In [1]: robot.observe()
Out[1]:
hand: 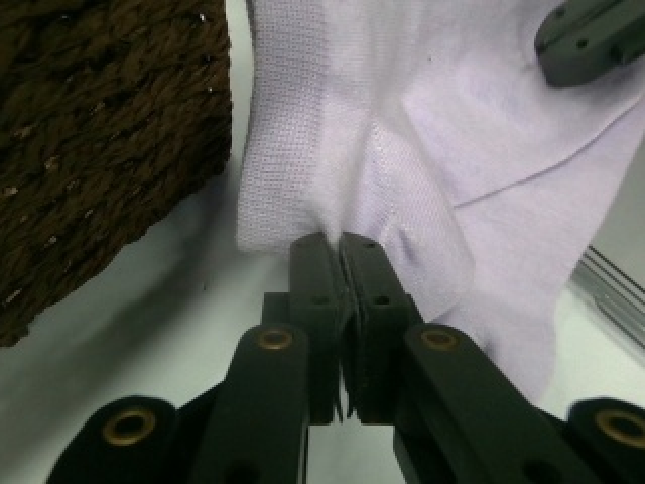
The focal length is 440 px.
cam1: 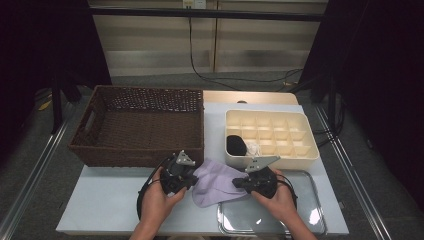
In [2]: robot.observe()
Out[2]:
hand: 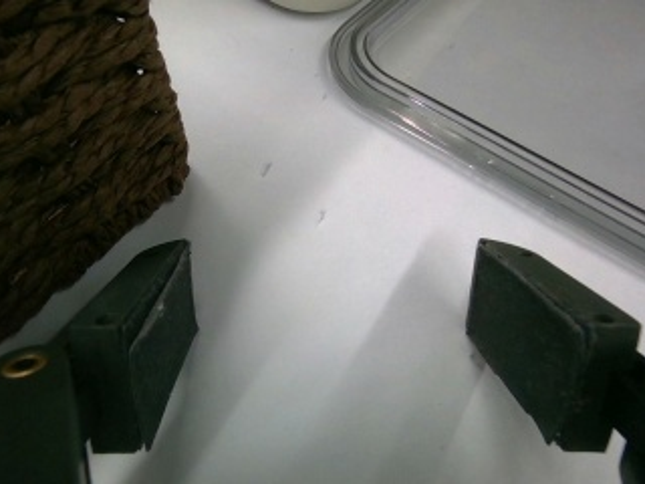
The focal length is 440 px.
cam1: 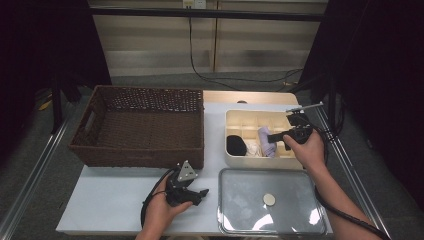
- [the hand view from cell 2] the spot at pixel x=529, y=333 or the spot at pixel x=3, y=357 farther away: the spot at pixel x=529, y=333
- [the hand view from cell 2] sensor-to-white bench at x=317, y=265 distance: 4.4 inches
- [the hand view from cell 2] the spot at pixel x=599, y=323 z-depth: 2.5 inches
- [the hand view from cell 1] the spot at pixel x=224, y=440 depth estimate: 2.0 inches
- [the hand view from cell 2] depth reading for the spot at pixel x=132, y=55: 3.1 inches
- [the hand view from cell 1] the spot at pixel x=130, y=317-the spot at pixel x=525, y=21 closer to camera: the spot at pixel x=130, y=317
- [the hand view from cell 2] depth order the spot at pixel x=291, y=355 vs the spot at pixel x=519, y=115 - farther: the spot at pixel x=519, y=115
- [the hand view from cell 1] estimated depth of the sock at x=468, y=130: 5.6 inches
